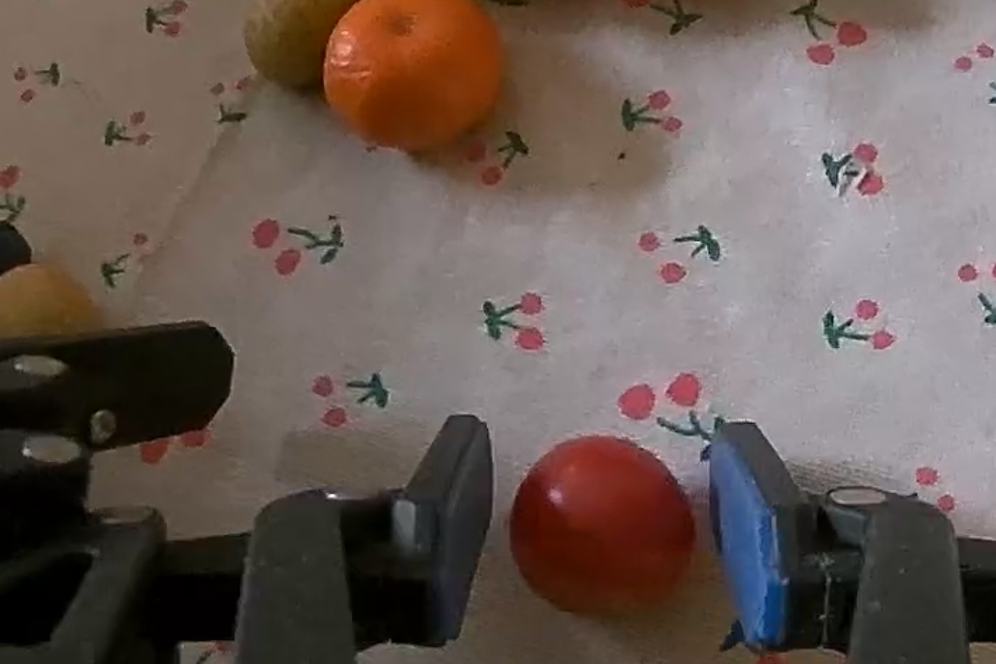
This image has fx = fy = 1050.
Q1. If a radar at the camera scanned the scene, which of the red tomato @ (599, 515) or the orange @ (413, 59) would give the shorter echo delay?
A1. the red tomato

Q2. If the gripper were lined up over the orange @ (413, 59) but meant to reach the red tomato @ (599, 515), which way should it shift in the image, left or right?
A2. right

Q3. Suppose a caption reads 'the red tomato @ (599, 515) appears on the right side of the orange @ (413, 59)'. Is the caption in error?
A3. no

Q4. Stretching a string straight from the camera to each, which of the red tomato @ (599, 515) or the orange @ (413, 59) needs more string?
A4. the orange

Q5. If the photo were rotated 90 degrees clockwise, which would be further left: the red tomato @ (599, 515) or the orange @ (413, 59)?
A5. the red tomato

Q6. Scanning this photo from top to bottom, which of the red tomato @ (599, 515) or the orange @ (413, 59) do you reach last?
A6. the red tomato

